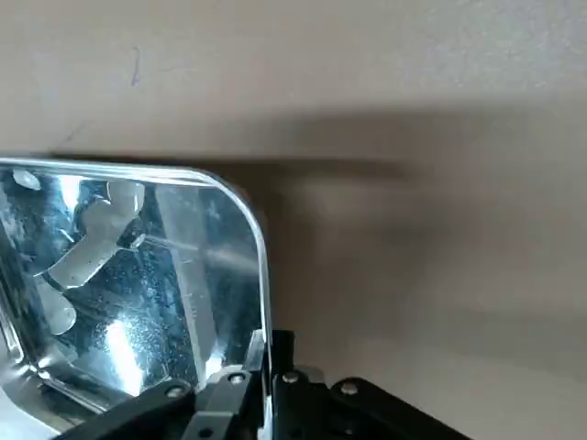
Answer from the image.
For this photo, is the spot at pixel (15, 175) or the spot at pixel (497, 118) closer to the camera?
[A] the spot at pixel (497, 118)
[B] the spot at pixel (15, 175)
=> A
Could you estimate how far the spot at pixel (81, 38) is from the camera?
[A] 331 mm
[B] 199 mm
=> B
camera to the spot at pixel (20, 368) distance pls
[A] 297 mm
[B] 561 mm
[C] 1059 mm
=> A
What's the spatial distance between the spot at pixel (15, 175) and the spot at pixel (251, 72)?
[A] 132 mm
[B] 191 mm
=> B
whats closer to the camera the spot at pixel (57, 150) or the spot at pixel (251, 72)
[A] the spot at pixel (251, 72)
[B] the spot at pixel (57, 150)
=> A
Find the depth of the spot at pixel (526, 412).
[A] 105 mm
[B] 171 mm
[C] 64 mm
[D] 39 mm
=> B
